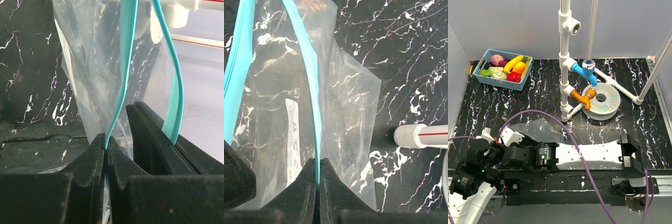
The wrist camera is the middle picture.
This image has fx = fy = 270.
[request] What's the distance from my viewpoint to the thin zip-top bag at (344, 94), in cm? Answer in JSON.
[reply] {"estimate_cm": 36.6}
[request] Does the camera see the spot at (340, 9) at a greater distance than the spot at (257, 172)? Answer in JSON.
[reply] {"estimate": true}
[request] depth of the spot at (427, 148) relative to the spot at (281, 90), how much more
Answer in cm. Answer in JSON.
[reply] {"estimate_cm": 12.9}
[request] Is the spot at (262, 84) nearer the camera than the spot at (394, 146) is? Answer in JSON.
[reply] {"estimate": true}
